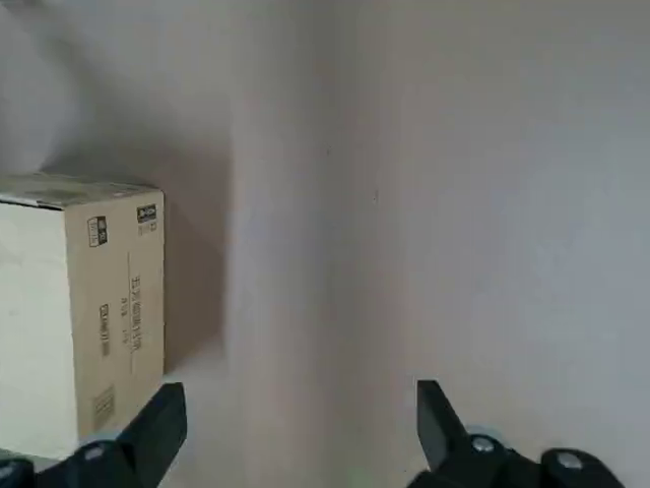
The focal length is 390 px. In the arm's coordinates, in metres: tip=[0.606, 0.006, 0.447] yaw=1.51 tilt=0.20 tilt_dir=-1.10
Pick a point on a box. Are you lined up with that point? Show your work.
Box: pixel (82, 316)
Going straight down, the gripper lands at: (373, 218)
Error right in the picture ≈ -0.339 m
Error up in the picture ≈ -0.097 m
Picture right, in the arm's axes = (cos(yaw), sin(yaw)) = (cos(1.51), sin(1.51)) = (0.061, 0.998)
Picture up, in the arm's axes = (-sin(yaw), cos(yaw)) = (-0.998, 0.061)
Move = error right · picture right + error up · picture up = -0.339 · (0.061, 0.998) + (-0.097) · (-0.998, 0.061) = (0.076, -0.344) m
Target = tip + move = (0.606, 0.006) + (0.076, -0.344) = (0.682, -0.338) m
Length of the move = √(0.076² + (-0.344)²) = 0.352 m
Lined up (within 0.02 m)? 0.352 ≥ 0.02, so no
